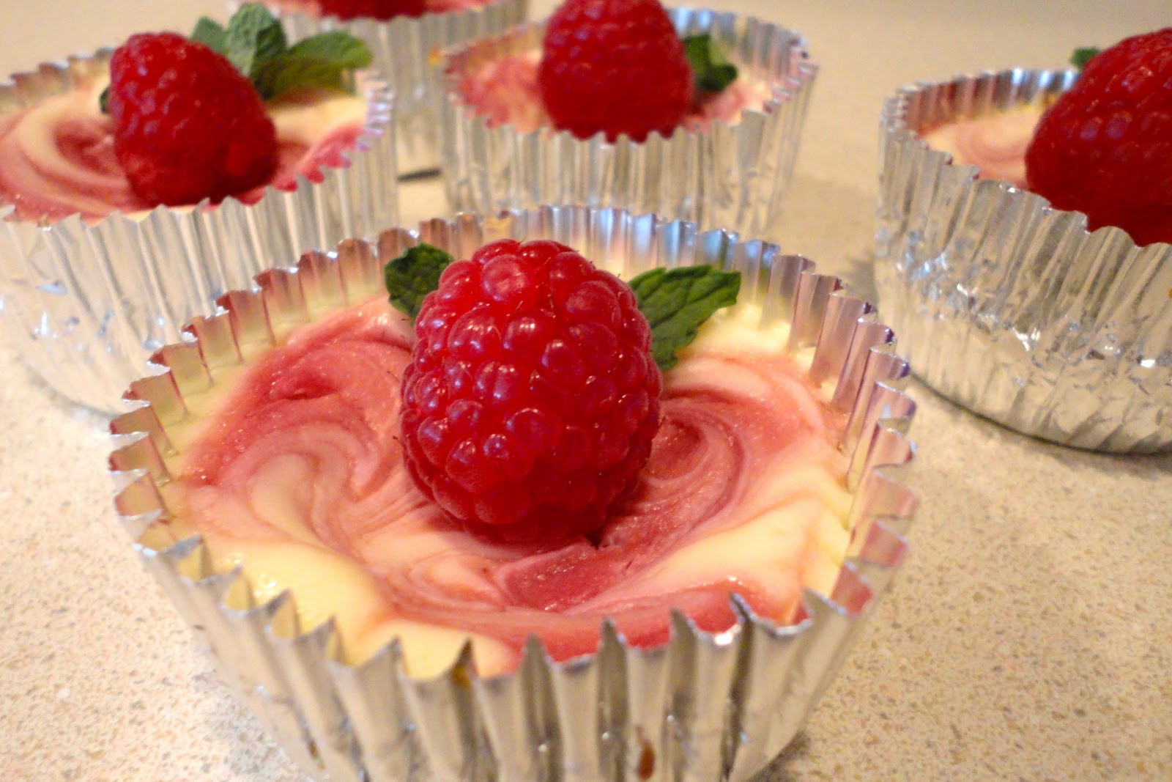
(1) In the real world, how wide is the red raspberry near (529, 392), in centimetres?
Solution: The red raspberry near (529, 392) has a width of 2.4 cm.
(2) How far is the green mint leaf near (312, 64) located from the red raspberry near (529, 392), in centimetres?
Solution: From the green mint leaf near (312, 64) to the red raspberry near (529, 392) it is 9.3 cm.
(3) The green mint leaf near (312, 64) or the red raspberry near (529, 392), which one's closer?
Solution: In this photo, of the red raspberry near (529, 392) and the green mint leaf near (312, 64), the one closer to the camera is the red raspberry.
